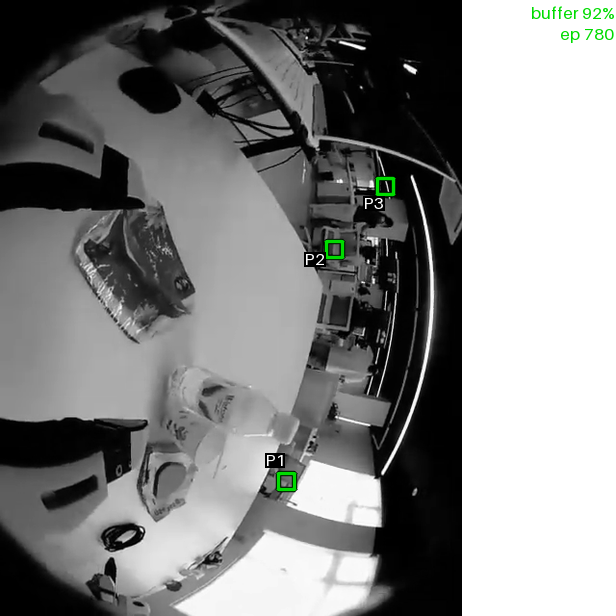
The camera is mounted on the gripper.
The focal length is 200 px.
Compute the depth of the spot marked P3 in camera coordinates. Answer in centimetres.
About 321.6 cm.
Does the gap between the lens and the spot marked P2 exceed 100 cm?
Yes
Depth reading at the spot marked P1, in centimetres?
I'd estimate 211.9 cm.
